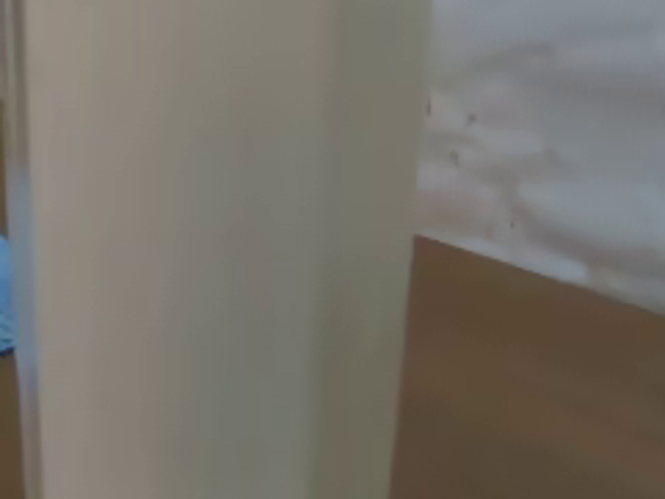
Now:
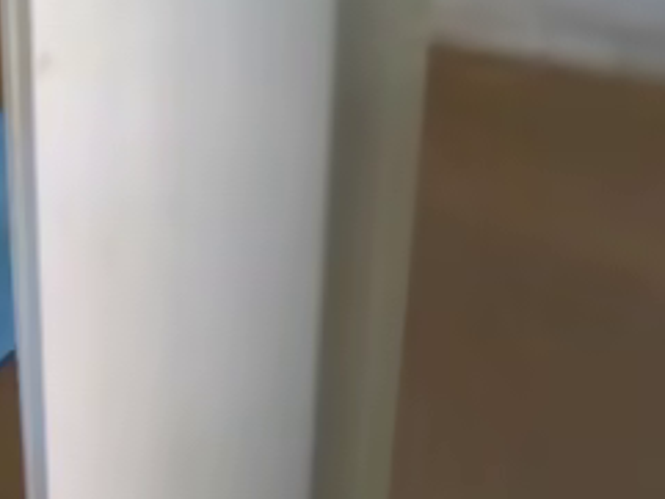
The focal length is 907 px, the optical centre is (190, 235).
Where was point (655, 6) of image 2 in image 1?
[635, 227]
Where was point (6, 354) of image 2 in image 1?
out of view
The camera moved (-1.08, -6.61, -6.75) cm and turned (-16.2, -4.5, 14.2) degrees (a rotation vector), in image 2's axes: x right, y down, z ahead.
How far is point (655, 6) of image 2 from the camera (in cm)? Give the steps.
Same point in image 1: (635, 227)
Lens distortion: small
With the camera's turn undone = (635, 227) rotated by (16.2, 4.5, -14.2) degrees = (708, -175)
Disparity in y = -175 - 6 = -181 px
Pixels from centre = -175 - 235 = -410 px
Depth = (focal length · move down - pixels from centre · move ahead) / disparity = (907 · (-6.61) - (-410) · (-6.75)) / (-181) = (-5995.27 - 2767.5) / (-181) = -8762.77 / (-181) = 48.4 cm
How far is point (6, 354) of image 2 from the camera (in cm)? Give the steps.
Same point in image 1: out of view, so can't triangulate
Estimated depth ≈ 47.7 cm
